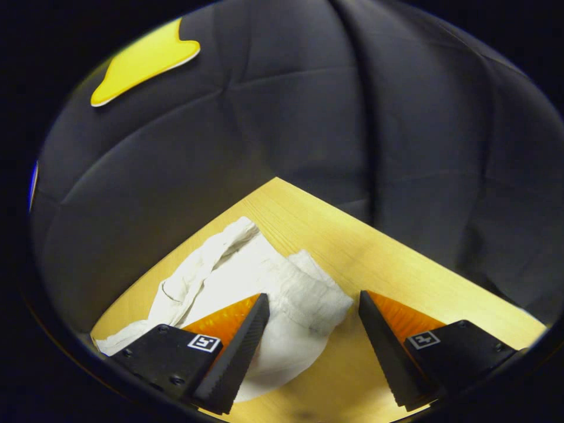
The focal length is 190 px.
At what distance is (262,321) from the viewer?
12.5 cm

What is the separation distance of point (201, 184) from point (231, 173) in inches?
2.36

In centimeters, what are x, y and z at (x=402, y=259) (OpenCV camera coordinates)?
(12.1, 5.6, 15.7)

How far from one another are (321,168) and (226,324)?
36.1cm

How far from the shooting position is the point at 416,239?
1.225 feet

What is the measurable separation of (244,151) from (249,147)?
0.50 inches

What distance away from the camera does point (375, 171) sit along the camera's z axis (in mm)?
348

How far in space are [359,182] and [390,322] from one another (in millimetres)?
355

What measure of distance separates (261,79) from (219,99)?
86mm

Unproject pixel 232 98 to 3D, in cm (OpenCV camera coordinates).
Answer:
(-8.8, -20.7, 24.9)

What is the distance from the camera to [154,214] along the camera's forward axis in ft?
0.896

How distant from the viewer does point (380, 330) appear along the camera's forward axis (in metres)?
0.080

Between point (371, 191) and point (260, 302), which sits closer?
point (260, 302)

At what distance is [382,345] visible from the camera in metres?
0.071

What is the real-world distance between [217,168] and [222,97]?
0.458ft

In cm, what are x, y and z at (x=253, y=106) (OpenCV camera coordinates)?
(-5.6, -20.5, 27.6)

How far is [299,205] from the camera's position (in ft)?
0.939

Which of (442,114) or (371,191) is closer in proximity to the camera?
(442,114)

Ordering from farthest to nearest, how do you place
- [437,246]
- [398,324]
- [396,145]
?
1. [437,246]
2. [396,145]
3. [398,324]

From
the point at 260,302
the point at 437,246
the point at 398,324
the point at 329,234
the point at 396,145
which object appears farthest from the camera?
the point at 437,246

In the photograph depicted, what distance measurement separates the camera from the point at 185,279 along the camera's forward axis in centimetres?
21.2

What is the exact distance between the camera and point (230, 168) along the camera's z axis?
0.323 m
